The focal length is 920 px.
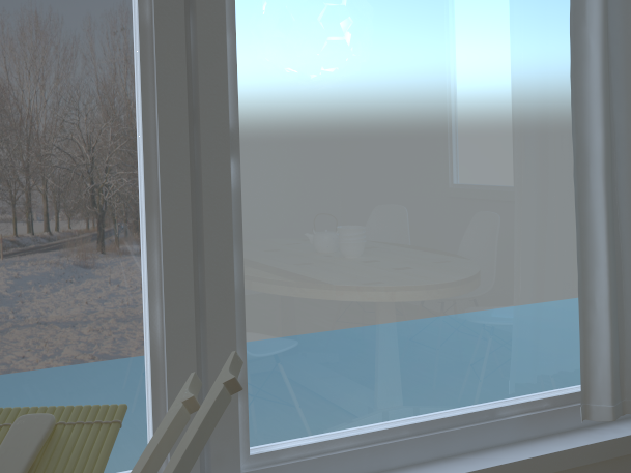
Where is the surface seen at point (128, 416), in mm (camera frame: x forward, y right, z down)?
(1970, -385, 371)

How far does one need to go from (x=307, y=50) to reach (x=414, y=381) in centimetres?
84

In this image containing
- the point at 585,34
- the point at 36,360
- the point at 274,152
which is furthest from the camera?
the point at 585,34

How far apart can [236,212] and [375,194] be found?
0.35 metres

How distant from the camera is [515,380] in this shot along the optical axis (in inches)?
93.2

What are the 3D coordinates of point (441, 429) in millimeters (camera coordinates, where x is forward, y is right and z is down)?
(2269, 310, 469)

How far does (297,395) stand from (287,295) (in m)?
0.23

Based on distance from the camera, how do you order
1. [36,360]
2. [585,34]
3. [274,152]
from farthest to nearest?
[585,34] → [274,152] → [36,360]

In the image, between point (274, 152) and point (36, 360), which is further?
point (274, 152)

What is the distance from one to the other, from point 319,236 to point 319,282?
105 millimetres

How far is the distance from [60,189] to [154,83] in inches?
11.3

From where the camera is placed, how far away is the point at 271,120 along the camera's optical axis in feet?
6.70

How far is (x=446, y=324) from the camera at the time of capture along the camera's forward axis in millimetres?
2270

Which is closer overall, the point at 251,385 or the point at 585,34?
the point at 251,385

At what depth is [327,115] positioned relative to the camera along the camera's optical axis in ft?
6.88

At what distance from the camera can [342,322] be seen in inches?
84.8

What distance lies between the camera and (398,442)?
220cm

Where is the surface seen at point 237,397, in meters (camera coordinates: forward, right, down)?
(2.03, -0.17, 0.35)

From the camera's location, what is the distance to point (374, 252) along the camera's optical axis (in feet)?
7.13

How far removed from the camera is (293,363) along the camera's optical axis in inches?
83.1

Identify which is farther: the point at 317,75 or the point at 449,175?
the point at 449,175

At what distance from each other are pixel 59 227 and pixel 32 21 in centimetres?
41

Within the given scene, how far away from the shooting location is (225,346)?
201 cm
